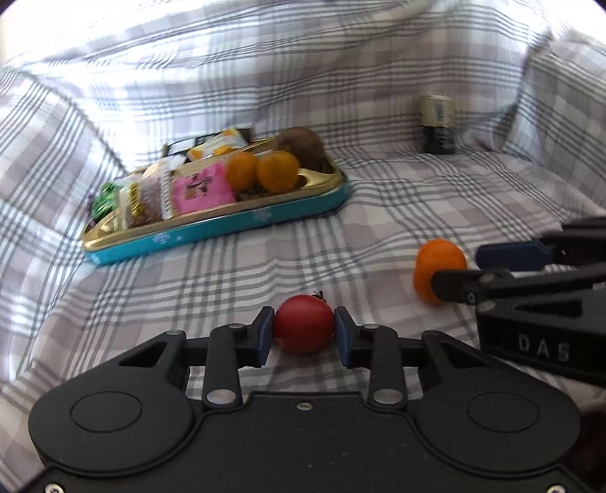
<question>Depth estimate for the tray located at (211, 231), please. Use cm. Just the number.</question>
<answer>25.3</answer>
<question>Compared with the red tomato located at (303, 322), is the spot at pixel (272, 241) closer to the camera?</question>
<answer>no</answer>
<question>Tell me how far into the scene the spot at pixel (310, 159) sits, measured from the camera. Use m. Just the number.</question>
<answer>0.280</answer>
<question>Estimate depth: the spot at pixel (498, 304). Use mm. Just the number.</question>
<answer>88</answer>
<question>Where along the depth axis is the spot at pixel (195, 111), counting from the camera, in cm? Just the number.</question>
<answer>36.5</answer>
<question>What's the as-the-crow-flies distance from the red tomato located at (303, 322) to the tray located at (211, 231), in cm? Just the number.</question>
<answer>15.5</answer>
